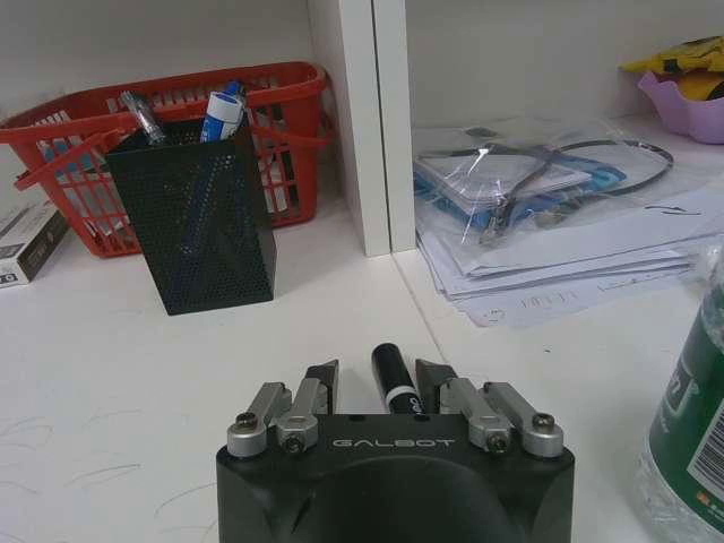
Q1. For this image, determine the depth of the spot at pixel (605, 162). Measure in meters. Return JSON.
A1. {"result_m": 0.377}

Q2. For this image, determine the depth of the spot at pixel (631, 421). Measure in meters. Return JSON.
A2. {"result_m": 0.192}

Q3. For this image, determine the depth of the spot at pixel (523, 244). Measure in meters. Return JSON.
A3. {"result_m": 0.298}

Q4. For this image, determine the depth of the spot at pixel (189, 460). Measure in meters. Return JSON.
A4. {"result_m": 0.200}

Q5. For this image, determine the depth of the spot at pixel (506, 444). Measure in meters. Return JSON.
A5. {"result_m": 0.119}

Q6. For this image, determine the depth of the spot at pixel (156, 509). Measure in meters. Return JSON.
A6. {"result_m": 0.181}

